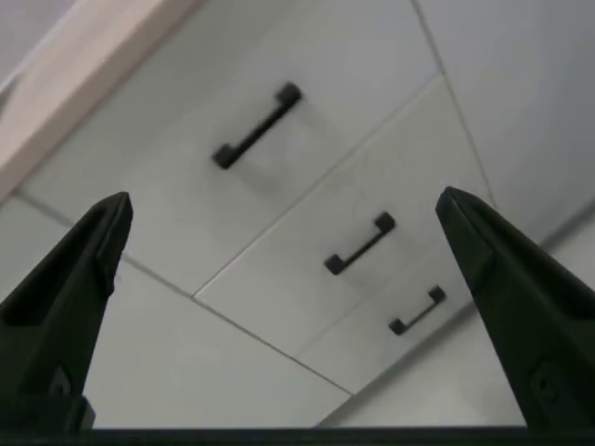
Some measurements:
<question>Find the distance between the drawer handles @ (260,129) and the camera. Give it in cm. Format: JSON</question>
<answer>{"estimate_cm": 36.4}</answer>
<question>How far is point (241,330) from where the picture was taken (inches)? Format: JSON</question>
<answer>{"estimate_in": 19.8}</answer>
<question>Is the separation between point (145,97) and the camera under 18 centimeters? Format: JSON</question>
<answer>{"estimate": false}</answer>
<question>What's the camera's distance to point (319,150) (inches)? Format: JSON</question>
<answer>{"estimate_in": 16.6}</answer>
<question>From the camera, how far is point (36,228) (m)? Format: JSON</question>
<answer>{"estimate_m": 0.340}</answer>
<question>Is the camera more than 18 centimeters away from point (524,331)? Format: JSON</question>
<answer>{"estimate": false}</answer>
